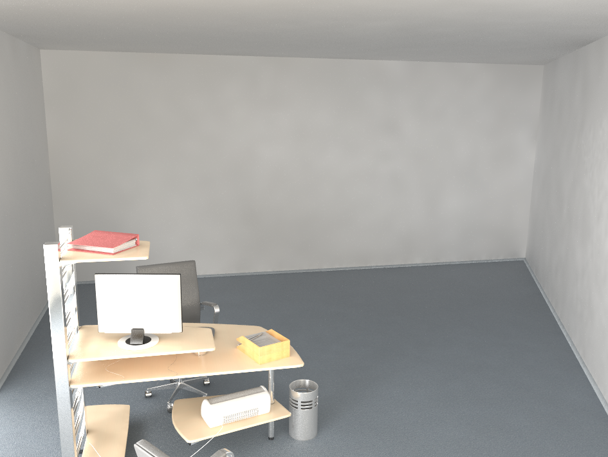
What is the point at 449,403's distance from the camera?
4.59 meters

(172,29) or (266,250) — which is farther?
(266,250)

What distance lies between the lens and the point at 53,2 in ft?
12.7

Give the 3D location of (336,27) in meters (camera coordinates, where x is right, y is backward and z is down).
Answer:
(0.28, -4.91, -1.72)

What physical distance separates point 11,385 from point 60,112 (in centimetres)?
370

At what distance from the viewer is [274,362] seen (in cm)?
360

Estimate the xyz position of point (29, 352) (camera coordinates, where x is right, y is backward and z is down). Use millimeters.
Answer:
(-2642, -5450, 1188)

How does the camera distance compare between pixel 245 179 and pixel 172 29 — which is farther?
pixel 245 179

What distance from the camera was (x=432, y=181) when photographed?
336 inches

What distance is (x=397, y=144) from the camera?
8287 millimetres

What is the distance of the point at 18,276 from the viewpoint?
18.3 feet

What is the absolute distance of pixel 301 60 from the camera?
25.4ft

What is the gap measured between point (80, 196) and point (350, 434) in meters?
5.00

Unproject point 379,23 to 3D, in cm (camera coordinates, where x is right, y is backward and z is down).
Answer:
(62, -468, -167)

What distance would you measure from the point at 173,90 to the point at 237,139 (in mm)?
1034

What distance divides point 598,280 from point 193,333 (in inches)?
141

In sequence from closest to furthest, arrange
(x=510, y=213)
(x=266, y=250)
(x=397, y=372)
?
(x=397, y=372) → (x=266, y=250) → (x=510, y=213)

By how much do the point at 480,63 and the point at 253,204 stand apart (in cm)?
388

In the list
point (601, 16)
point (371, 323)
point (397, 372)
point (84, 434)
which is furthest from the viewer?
point (371, 323)

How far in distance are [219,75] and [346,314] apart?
11.6 feet

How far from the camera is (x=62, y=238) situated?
3.55 m

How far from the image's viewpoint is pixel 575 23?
4591 mm

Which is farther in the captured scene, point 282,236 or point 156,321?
point 282,236
